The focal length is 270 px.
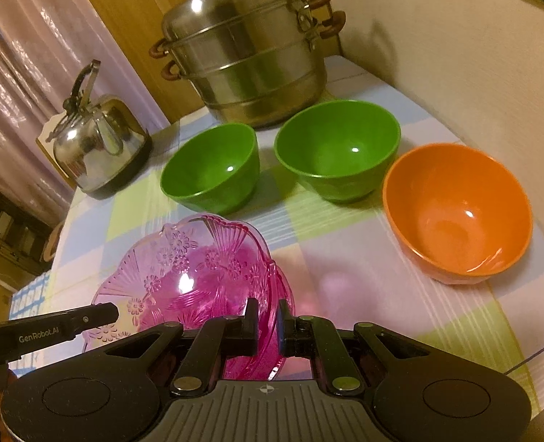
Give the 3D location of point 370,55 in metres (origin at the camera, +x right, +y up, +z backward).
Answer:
(0.214, 0.364, -0.481)

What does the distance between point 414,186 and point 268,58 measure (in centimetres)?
28.7

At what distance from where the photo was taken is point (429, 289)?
227 mm

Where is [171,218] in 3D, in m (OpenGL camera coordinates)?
(-0.164, 0.006, -0.424)

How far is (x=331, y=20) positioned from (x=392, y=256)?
430mm

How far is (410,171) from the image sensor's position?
242 mm

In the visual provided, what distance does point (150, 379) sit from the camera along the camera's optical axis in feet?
0.175

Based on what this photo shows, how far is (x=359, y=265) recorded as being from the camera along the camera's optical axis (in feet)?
0.889

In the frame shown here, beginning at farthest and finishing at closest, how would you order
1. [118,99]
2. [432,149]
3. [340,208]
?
[118,99] → [340,208] → [432,149]

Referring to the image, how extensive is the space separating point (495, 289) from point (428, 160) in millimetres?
150

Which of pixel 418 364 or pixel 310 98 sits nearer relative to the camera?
pixel 418 364

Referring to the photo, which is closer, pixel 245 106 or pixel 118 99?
pixel 245 106

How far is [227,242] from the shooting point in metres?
0.189

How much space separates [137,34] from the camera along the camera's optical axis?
1.501 feet

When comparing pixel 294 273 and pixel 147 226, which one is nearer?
pixel 294 273

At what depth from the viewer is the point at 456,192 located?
0.243 metres

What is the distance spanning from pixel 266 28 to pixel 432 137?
293 mm

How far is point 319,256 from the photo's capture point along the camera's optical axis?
0.961 ft

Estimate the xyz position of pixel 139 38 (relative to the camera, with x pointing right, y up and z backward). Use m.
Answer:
(-0.300, 0.433, -0.468)

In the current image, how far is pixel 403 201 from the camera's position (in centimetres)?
24.3

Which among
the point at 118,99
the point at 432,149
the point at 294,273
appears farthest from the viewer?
the point at 118,99

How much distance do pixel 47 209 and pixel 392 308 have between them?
2335 millimetres

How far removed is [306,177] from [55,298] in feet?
1.779
